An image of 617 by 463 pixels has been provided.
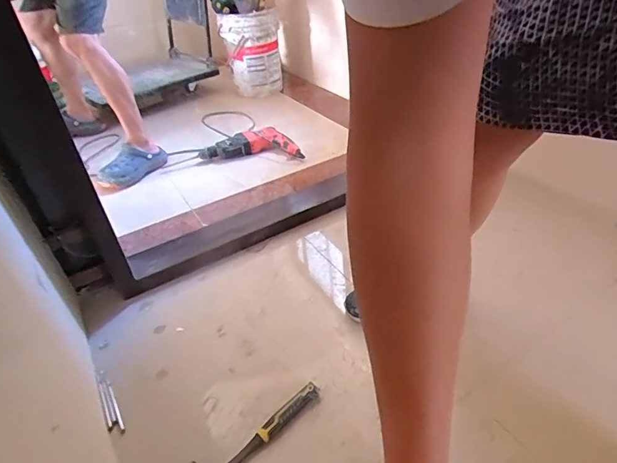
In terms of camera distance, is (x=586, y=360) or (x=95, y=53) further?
(x=95, y=53)

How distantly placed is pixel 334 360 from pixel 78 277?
0.691 meters

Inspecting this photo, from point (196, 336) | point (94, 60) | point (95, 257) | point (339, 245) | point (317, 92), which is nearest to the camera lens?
point (196, 336)

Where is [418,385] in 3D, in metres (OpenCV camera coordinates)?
(0.083, 0.117, 0.313)

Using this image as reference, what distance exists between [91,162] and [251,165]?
602 mm

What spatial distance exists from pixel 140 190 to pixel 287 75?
105.1 cm

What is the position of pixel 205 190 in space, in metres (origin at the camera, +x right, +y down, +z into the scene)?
(-0.364, -0.144, 1.493)

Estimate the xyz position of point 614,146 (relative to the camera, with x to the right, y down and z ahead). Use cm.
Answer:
(76.8, -21.2, 102.1)

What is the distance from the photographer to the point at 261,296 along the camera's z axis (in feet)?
3.532

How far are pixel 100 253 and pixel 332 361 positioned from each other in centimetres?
67.1

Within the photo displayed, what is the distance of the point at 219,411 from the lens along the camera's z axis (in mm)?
838

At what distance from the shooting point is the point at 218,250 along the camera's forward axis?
1.188m

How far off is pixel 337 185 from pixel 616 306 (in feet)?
2.788

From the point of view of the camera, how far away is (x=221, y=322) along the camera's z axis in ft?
3.340

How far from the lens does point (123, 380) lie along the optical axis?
2.990ft

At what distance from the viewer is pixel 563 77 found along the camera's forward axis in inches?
19.34

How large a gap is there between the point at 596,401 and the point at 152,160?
1.508 meters

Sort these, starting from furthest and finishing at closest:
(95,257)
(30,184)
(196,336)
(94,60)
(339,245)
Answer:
(94,60) > (339,245) > (95,257) > (196,336) > (30,184)

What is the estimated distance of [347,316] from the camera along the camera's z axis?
3.285ft

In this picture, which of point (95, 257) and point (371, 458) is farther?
point (95, 257)

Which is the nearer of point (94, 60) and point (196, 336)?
point (196, 336)

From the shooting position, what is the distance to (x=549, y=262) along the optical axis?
103.2 centimetres

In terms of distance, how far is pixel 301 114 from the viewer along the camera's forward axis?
181.3 cm
